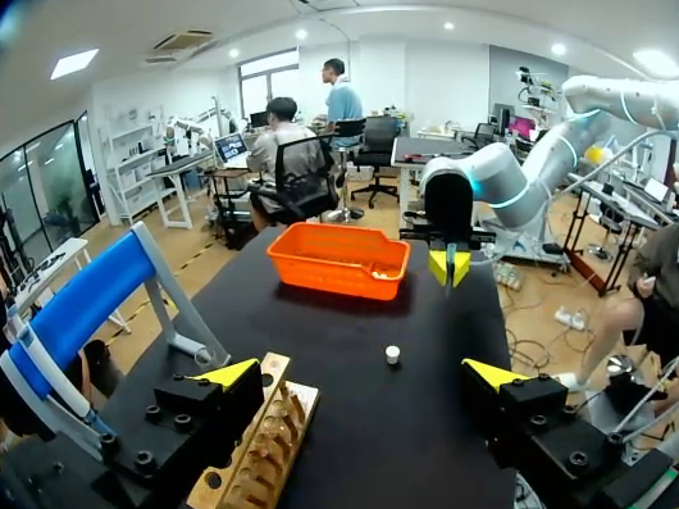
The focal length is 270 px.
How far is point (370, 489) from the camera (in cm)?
25.6
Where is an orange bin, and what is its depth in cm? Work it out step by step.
Position in the image: (333, 248)
Edge pixels: (268, 249), (405, 268)
Apparent span = sqrt((405 - 268)**2 + (268 - 249)**2) = 138 px
True span ~ 31.7 cm
Depth = focal length * true span / apparent span = 270 * 31.7 / 138 = 62.0 cm
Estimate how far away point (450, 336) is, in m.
0.47
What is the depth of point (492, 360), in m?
0.42
